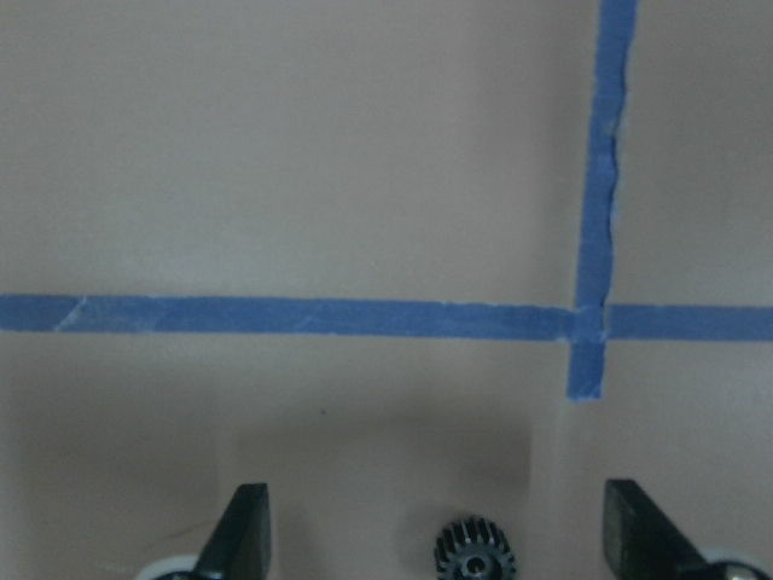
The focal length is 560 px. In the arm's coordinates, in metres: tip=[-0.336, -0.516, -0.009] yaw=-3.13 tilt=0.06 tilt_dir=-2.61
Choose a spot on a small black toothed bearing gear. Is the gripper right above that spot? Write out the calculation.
Small black toothed bearing gear: pixel (474, 550)
Going straight down, the gripper lands at: (433, 493)
Error right in the image ≈ 0.010 m
Error up in the image ≈ -0.013 m
Image right, in the arm's axes = (cos(yaw), sin(yaw)) = (cos(-3.13), sin(-3.13)) = (-1.000, -0.012)
Image up, in the arm's axes = (-sin(yaw), cos(yaw)) = (0.012, -1.000)
Move = error right × image right + error up × image up = 0.010 × (-1.000, -0.012) + (-0.013) × (0.012, -1.000) = (-0.010, 0.013) m
Goal = tip + move = (-0.336, -0.516) + (-0.010, 0.013) = (-0.346, -0.503) m
Length of the move = √((-0.010)² + 0.013²) = 0.016 m
Lined up (within 0.02 m)? 0.016 < 0.02, so yes
